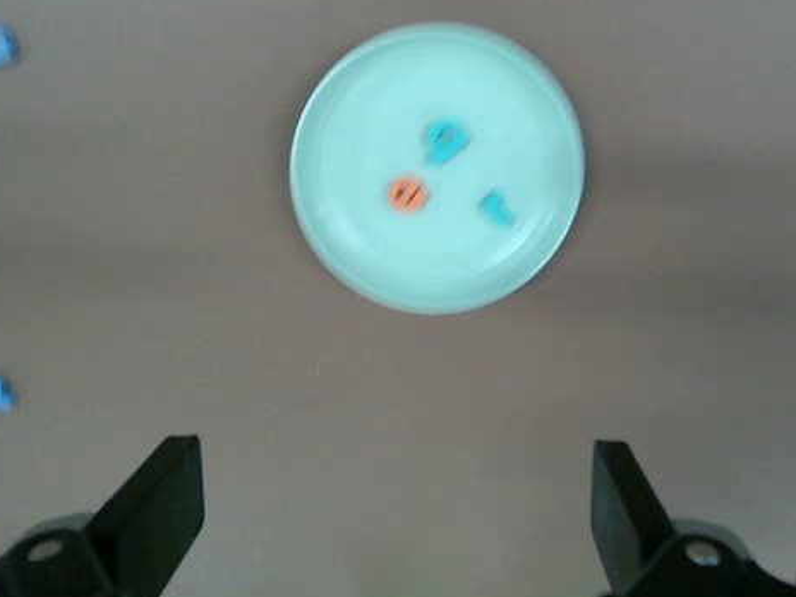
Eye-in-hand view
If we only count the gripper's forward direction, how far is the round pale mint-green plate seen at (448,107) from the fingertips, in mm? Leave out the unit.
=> 307
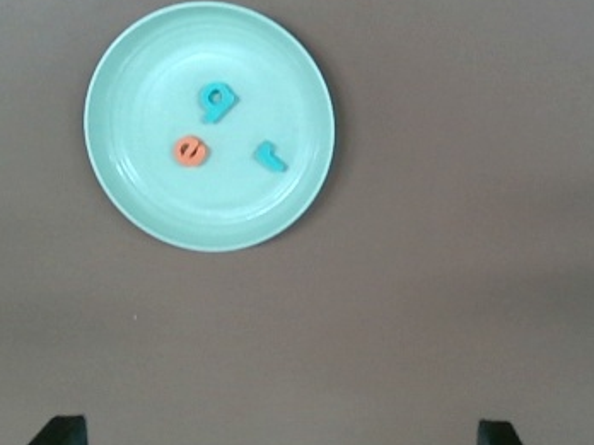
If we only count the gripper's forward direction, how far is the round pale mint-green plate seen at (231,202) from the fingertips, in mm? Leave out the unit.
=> 396
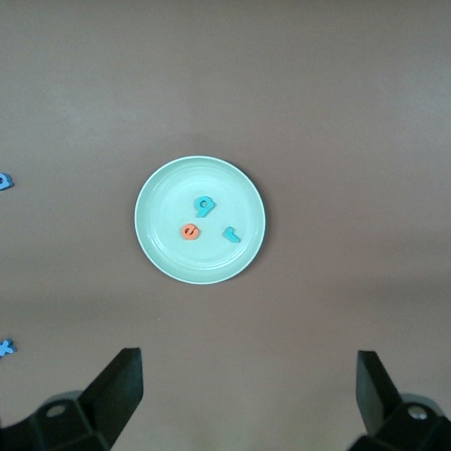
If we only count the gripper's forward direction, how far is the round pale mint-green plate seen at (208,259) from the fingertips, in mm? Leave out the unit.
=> 421
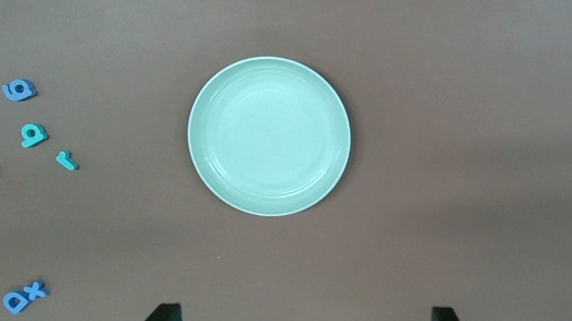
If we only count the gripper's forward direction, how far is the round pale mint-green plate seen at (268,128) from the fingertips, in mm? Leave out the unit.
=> 379
